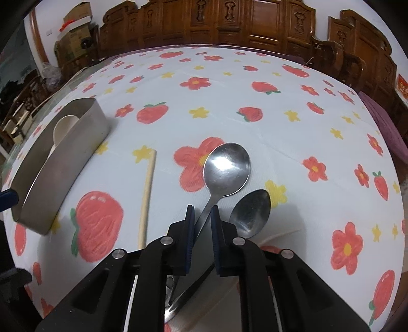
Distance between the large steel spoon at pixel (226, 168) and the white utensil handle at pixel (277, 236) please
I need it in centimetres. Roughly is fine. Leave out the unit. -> 8
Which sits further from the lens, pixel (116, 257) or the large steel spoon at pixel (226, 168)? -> large steel spoon at pixel (226, 168)
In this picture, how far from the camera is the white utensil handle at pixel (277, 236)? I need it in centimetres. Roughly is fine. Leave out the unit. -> 11
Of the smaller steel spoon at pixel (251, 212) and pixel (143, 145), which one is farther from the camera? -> pixel (143, 145)
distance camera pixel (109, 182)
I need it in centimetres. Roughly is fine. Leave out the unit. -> 15
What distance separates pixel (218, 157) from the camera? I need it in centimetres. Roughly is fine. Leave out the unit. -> 14
